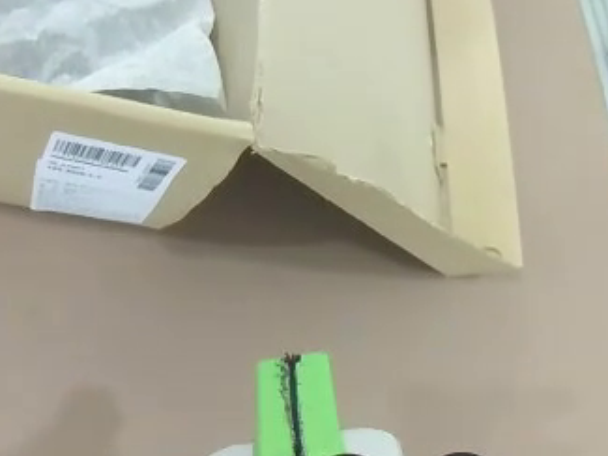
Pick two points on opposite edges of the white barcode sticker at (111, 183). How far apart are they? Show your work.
True size ≈ 5.1 cm
Edges: (37, 169), (163, 194)
Size in the image = √((163 − 37)² + (194 − 169)²) = 128 px
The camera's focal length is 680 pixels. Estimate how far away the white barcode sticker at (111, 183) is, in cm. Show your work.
Distance from the camera = focal length × true size ÷ size in the image = 680 × 5.1 ÷ 128 = 27.1 cm
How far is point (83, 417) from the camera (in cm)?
28.8
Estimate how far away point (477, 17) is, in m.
0.438
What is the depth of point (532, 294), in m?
0.420
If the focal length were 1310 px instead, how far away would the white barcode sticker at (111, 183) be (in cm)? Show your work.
Distance from the camera = focal length × true size ÷ size in the image = 1310 × 5.1 ÷ 128 = 52.2 cm
